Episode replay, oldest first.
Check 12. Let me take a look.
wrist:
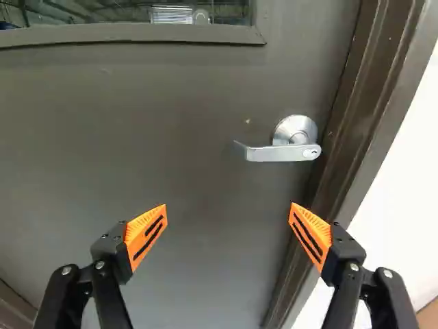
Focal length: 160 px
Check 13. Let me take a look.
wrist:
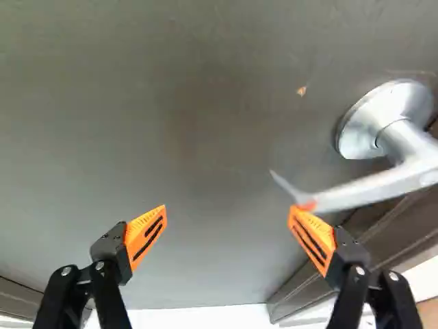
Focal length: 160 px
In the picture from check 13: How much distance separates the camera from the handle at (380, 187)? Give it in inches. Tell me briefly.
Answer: That's 4.8in.
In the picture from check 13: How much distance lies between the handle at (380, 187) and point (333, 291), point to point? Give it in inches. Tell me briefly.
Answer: roughly 14.0in
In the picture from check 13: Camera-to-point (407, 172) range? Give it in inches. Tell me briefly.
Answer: It's 4.5in away.
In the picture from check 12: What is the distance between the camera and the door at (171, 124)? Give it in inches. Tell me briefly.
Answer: It's about 11.5in away.
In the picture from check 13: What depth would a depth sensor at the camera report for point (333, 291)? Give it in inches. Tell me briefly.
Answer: About 13.7in from the camera.
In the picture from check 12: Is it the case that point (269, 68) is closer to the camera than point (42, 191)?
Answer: yep
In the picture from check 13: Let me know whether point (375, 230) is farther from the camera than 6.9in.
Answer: yep
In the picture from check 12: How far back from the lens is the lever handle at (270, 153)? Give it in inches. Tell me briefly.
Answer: The camera is 10.1in from the lever handle at (270, 153).
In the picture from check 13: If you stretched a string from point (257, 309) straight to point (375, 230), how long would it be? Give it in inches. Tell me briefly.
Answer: Roughly 32.6in.
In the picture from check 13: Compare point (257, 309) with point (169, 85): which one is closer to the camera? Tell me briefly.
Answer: The nearer one is point (169, 85).
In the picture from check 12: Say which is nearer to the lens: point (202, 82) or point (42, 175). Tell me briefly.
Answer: That would be point (202, 82).
